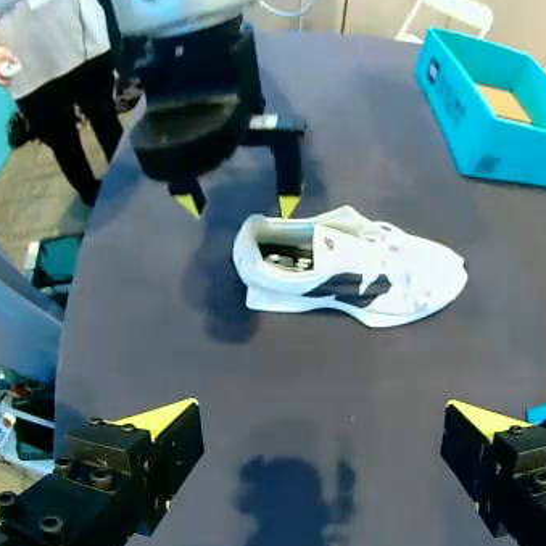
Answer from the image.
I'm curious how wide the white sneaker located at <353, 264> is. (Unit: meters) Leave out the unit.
0.121

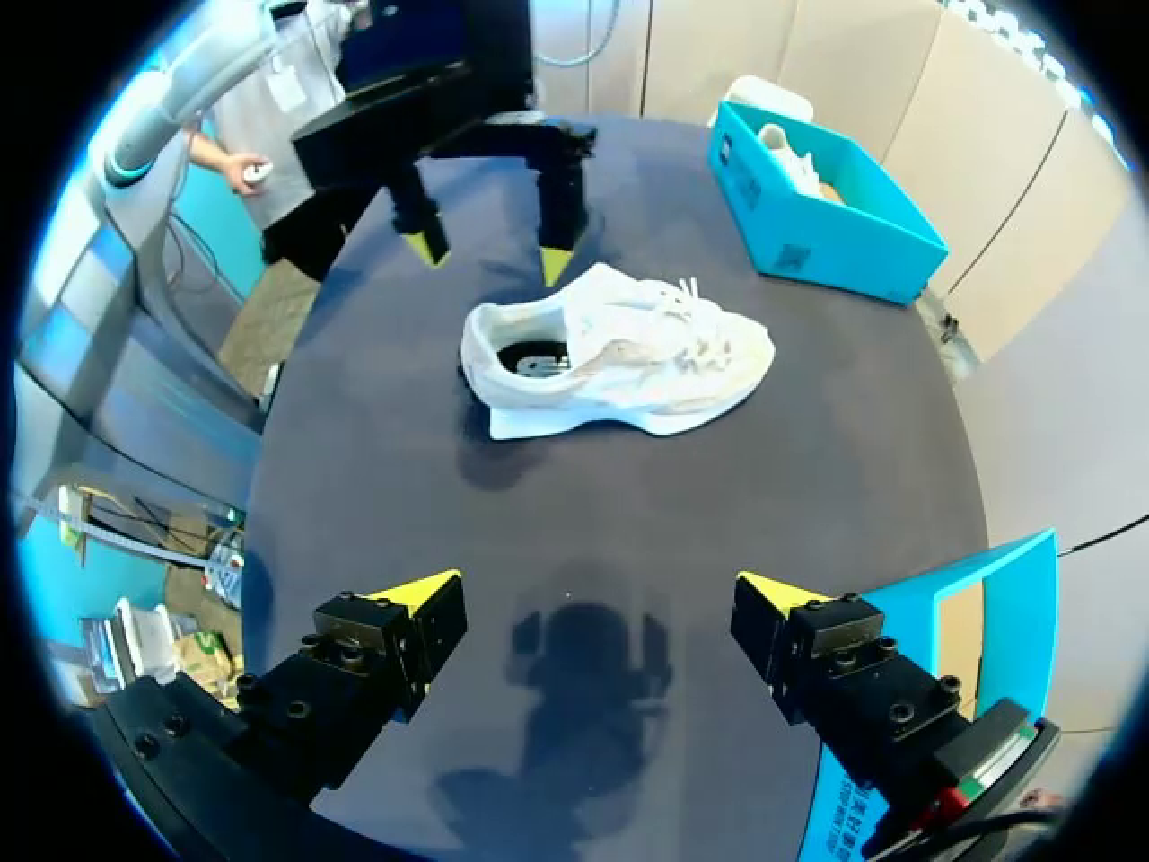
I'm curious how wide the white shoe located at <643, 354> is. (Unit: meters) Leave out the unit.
0.124

